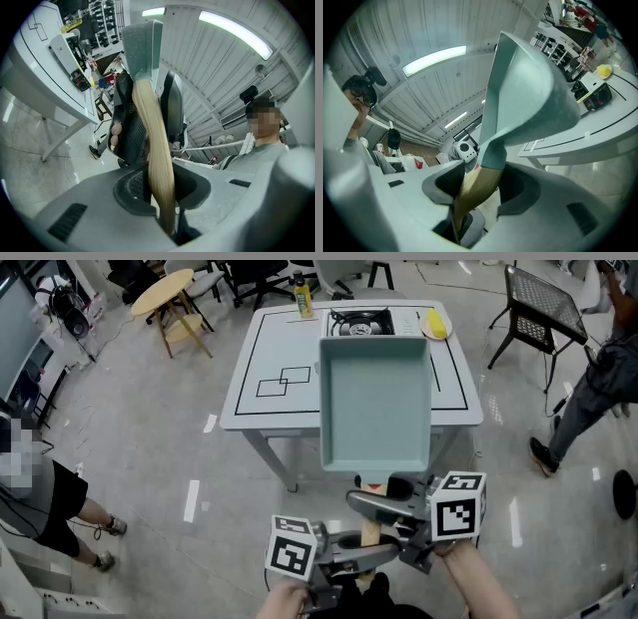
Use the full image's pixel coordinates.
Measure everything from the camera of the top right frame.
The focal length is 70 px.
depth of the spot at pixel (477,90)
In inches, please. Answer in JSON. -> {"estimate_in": 119.0}
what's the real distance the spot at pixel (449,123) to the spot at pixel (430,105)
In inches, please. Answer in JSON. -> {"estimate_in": 42.1}
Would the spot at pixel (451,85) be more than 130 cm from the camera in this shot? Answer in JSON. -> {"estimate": true}
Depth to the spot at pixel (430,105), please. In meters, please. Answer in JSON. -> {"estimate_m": 1.851}
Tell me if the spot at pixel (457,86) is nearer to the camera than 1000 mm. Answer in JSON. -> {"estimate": false}
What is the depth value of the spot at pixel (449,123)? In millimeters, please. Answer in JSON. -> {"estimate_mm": 2760}
